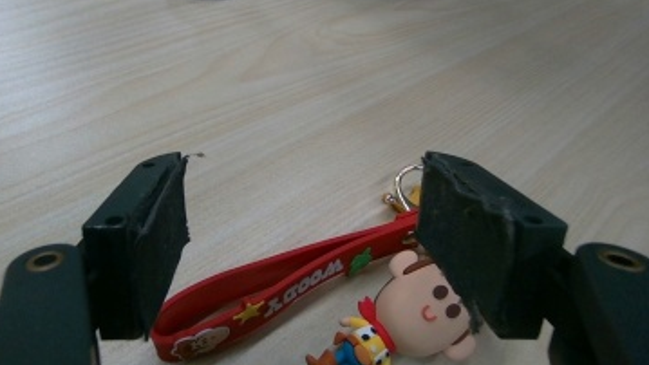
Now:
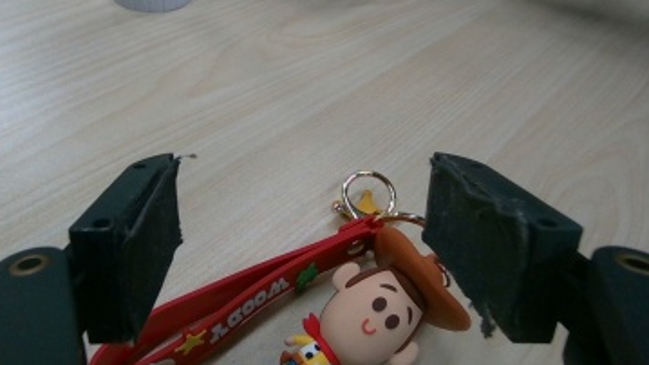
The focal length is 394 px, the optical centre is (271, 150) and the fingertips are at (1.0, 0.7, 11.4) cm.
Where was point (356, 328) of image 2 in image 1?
[415, 314]
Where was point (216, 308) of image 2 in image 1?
[271, 282]
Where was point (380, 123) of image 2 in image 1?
[430, 123]
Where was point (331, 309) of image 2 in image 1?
[388, 294]
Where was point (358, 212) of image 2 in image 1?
[410, 204]
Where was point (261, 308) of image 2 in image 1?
[316, 286]
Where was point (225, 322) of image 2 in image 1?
[281, 297]
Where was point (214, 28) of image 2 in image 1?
[264, 19]
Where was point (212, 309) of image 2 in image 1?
[268, 284]
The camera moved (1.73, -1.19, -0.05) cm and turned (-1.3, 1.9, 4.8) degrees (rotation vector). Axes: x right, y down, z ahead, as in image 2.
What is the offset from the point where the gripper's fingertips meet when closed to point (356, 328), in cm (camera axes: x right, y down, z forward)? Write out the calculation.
In image 1: (415, 314)
Lens distortion: small
Corrected for the turn = (415, 314) rotated by (1.3, -1.9, -4.8) degrees = (412, 290)
Shift in x = 412 - 356 = 56 px
Pixels from centre = 412 - 271 = 141 px
Depth = (focal length × move right - pixels from centre × move ahead) / shift = (394 × 1.73 - 141 × (-0.05)) / 56 = (681.62 - (-7.05)) / 56 = 688.67 / 56 = 12.3 cm
Right of the camera = (x - centre x) × depth / focal length = (356 - 271) × 12.3 / 394 = 2.7 cm
Down from the camera = (y - centre y) × depth / focal length = (328 - 150) × 12.3 / 394 = 5.6 cm
From the fingertips = (right, down, depth) - fingertips = (2.7, 5.6, 12.3) - (1.0, 0.7, 11.4) = (1.7, 4.9, 0.9) cm
Between the fingers? no
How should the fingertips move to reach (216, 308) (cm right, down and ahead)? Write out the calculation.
In image 1: (271, 282)
Lens distortion: small
Corrected for the turn = (271, 282) rotated by (1.3, -1.9, -4.8) degrees = (269, 272)
Shift in x = 269 - 216 = 53 px
Pixels from centre = 269 - 271 = -2 px
Depth = (focal length × move right - pixels from centre × move ahead) / shift = (394 × 1.73 - (-2) × (-0.05)) / 53 = (681.62 - 0.1) / 53 = 681.52 / 53 = 12.9 cm
Right of the camera = (x - centre x) × depth / focal length = (216 - 271) × 12.9 / 394 = -1.8 cm
Down from the camera = (y - centre y) × depth / focal length = (308 - 150) × 12.9 / 394 = 5.2 cm
From the fingertips = (right, down, depth) - fingertips = (-1.8, 5.2, 12.9) - (1.0, 0.7, 11.4) = (-2.8, 4.5, 1.5) cm
Between the fingers? no
